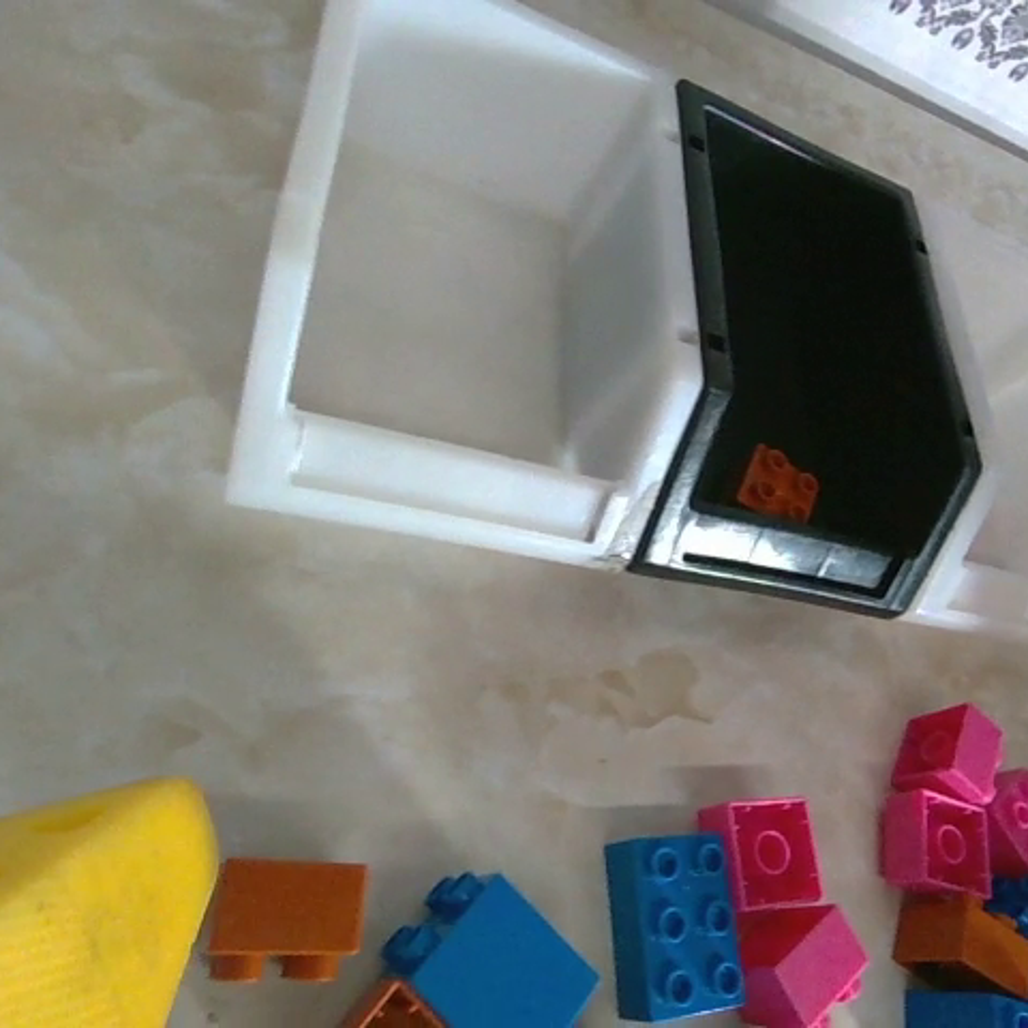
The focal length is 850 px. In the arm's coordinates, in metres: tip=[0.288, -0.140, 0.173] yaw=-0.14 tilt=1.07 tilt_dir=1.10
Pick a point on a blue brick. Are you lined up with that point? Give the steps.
Blue brick: pixel (1016, 898)
Going straight down, the gripper lands at: (344, 914)
Error right in the picture ~ 0.241 m
Error up in the picture ~ 0.016 m
Picture right, in the arm's axes = (cos(yaw), sin(yaw)) = (cos(-0.14), sin(-0.14)) = (0.990, -0.140)
Picture up, in the arm's axes = (-sin(yaw), cos(yaw)) = (0.140, 0.990)
Move = error right * picture right + error up * picture up = 0.241 * (0.990, -0.140) + 0.016 * (0.140, 0.990) = (0.241, -0.018) m
Goal = tip + move = (0.288, -0.140) + (0.241, -0.018) = (0.529, -0.158) m
Distance to move = sqrt(0.241**2 + (-0.018)**2) = 0.242 m
Lined up (within 0.02 m)? 0.242 >= 0.02, so no
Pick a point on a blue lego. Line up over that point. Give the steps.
Blue lego: pixel (677, 969)
Going straight down, the gripper lands at: (344, 914)
Error right in the picture ~ 0.095 m
Error up in the picture ~ -0.009 m
Picture right, in the arm's axes = (cos(yaw), sin(yaw)) = (cos(-0.14), sin(-0.14)) = (0.990, -0.140)
Picture up, in the arm's axes = (-sin(yaw), cos(yaw)) = (0.140, 0.990)
Move = error right * picture right + error up * picture up = 0.095 * (0.990, -0.140) + (-0.009) * (0.140, 0.990) = (0.093, -0.022) m
Goal = tip + move = (0.288, -0.140) + (0.093, -0.022) = (0.381, -0.162) m
Distance to move = sqrt(0.093**2 + (-0.022)**2) = 0.096 m
Lined up before the move (within 0.02 m)? 0.096 >= 0.02, so no
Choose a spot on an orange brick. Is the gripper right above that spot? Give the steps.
Orange brick: pixel (960, 947)
Going straight down, the gripper lands at: (344, 914)
Error right in the picture ~ 0.198 m
Error up in the picture ~ -0.001 m
Picture right, in the arm's axes = (cos(yaw), sin(yaw)) = (cos(-0.14), sin(-0.14)) = (0.990, -0.140)
Picture up, in the arm's axes = (-sin(yaw), cos(yaw)) = (0.140, 0.990)
Move = error right * picture right + error up * picture up = 0.198 * (0.990, -0.140) + (-0.001) * (0.140, 0.990) = (0.196, -0.029) m
Goal = tip + move = (0.288, -0.140) + (0.196, -0.029) = (0.484, -0.169) m
Distance to move = sqrt(0.196**2 + (-0.029)**2) = 0.198 m
Lined up (within 0.02 m)? 0.198 >= 0.02, so no
